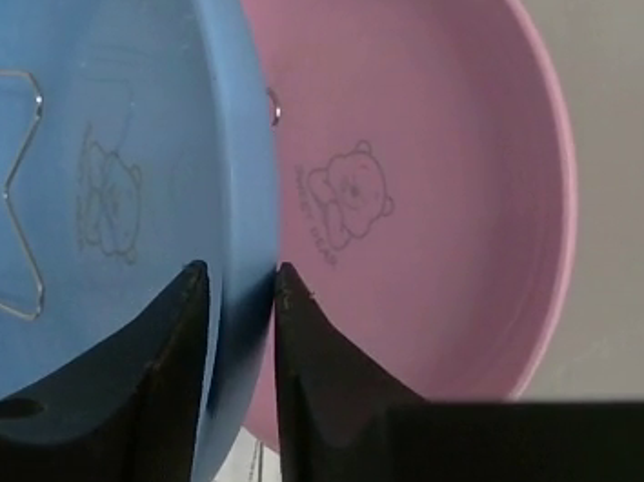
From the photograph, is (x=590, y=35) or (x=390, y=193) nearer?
(x=390, y=193)

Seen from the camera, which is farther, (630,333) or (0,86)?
(630,333)

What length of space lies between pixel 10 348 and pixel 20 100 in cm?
9.3

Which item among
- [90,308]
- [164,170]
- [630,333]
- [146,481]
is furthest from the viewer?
[630,333]

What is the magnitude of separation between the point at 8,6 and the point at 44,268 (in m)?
0.096

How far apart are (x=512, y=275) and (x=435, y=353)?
1.66 inches

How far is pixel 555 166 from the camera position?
205 mm

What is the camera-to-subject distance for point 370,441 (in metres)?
0.033

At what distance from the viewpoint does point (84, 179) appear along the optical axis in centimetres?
23.6

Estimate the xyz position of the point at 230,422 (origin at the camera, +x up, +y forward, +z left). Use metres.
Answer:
(-0.037, 0.147, 0.019)

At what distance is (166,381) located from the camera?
88 mm

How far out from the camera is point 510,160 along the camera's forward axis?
22.0 centimetres

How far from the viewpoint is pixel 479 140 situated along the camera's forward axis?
230 mm

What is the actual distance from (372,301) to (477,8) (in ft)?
0.364

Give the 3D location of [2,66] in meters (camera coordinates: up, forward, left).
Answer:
(0.066, 0.257, 0.121)

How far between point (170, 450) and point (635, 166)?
1.126 ft

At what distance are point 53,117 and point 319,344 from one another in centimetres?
18.5

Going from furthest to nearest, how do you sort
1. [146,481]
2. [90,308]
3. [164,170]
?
[90,308], [164,170], [146,481]

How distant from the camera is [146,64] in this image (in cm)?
20.4

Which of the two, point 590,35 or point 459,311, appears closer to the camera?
point 459,311

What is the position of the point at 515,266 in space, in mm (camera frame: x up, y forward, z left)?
(-7, 220, -58)

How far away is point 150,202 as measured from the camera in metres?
0.210

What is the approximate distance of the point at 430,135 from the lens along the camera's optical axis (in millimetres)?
246
